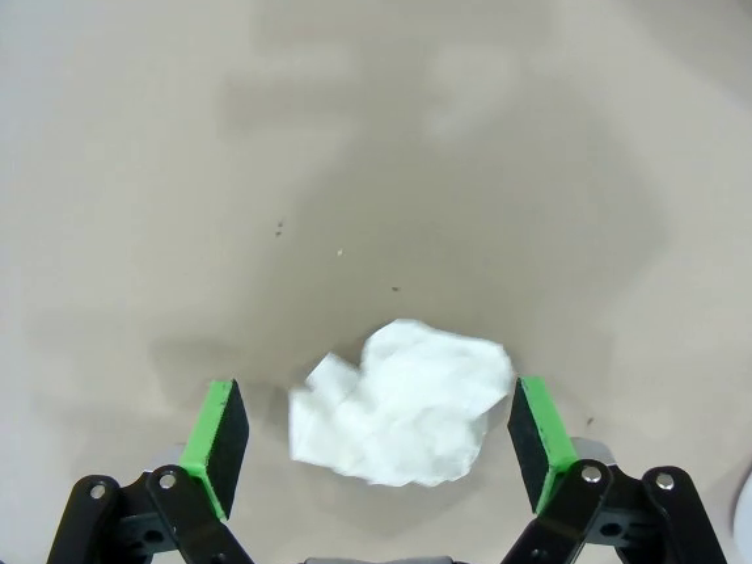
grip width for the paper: 56 millimetres
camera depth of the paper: 132 millimetres
